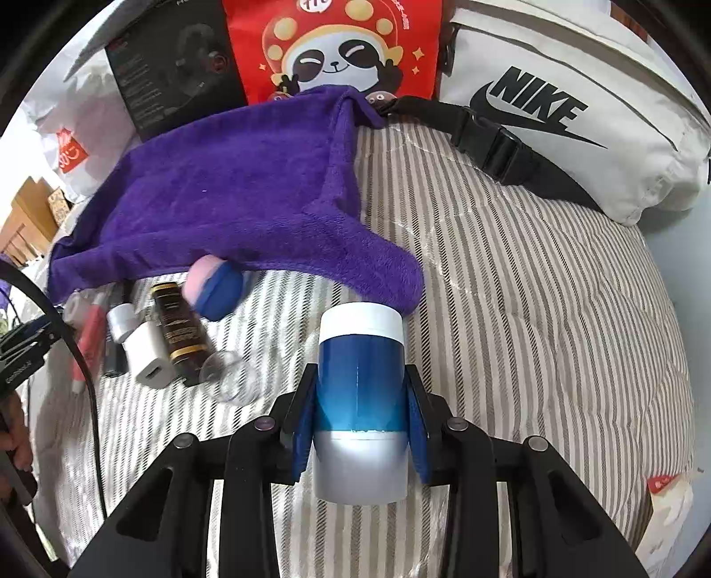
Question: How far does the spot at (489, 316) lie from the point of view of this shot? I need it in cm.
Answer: 14.2 cm

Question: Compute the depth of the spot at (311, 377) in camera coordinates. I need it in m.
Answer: 0.105 m

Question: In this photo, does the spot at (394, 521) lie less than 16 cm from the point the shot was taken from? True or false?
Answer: True

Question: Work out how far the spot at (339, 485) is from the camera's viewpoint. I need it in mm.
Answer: 82 mm

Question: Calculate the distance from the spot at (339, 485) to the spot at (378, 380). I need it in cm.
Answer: 4.3 cm

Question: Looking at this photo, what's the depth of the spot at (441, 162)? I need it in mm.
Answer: 214 mm

